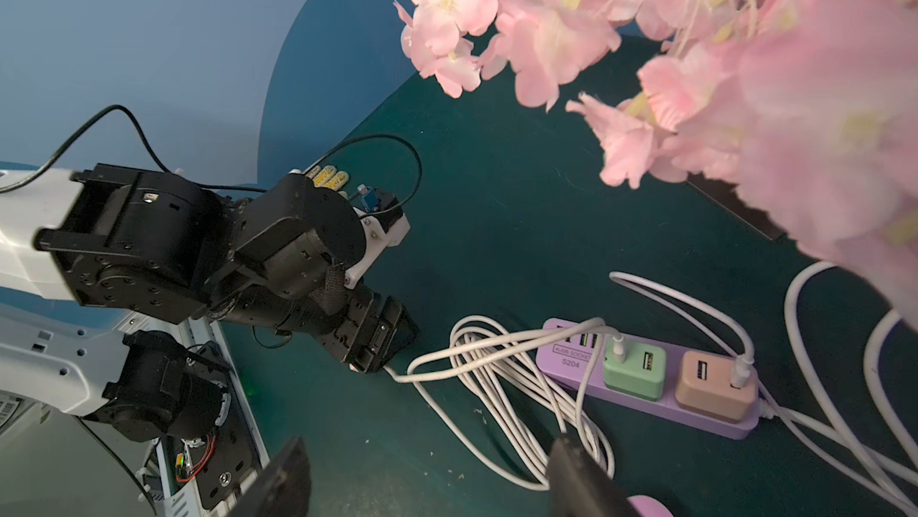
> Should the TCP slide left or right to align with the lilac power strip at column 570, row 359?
right
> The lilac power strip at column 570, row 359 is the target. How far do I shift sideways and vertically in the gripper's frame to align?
0.128 meters to the right, 0.159 meters down
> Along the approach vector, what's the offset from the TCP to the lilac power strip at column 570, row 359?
0.210 meters
